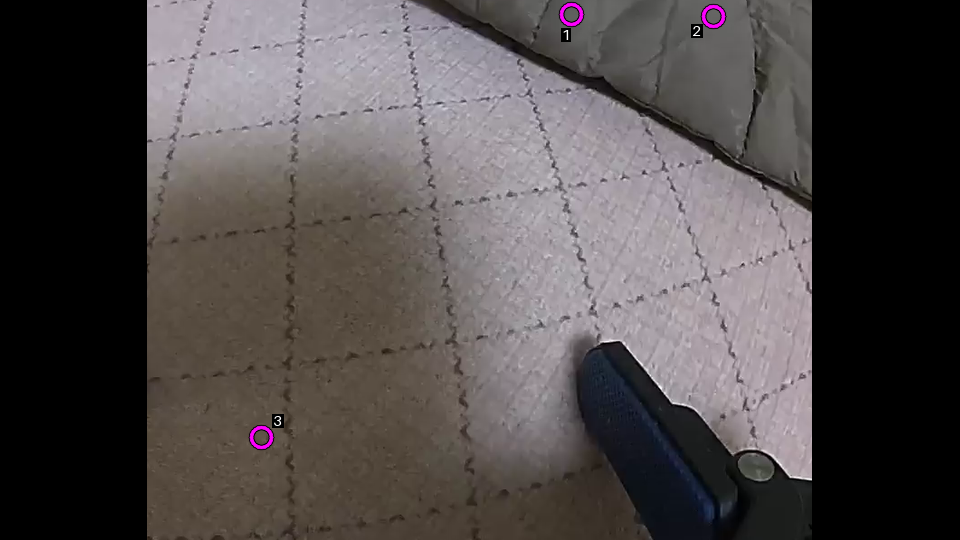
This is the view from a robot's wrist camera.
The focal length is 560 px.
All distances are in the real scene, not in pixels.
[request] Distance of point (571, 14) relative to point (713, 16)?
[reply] Roughly 51 millimetres.
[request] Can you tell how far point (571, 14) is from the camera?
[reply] Maybe 142 millimetres.
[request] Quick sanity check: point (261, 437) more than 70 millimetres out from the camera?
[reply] Yes.
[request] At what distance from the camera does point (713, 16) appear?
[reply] It's about 151 millimetres away.
